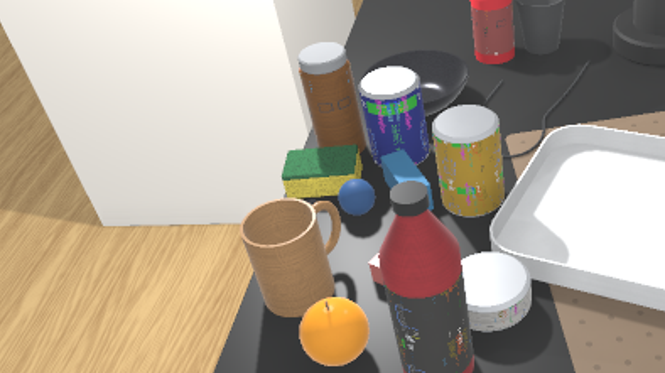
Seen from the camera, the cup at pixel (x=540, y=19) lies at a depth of 1131 millimeters.
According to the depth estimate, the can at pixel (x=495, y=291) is 757 millimeters from the camera.
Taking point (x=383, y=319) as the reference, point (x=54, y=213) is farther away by 1415 millimeters.
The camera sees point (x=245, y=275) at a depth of 1869 millimeters.
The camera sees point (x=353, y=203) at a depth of 924 millimeters.
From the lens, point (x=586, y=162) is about 940 millimeters away.
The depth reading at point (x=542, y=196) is 905 millimeters.
